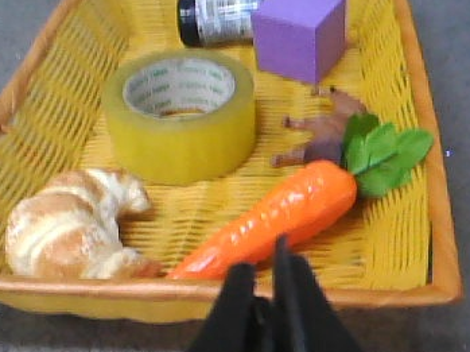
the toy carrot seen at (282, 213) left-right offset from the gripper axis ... 1.0 centimeters right.
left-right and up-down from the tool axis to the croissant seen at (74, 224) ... 10.6 centimeters left, 10.9 centimeters down.
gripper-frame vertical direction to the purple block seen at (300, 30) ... Down.
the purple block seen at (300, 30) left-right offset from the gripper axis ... 2.9 centimeters right.
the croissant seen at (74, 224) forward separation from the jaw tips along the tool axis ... 23.1 centimeters.
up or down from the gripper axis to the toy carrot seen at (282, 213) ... Down.
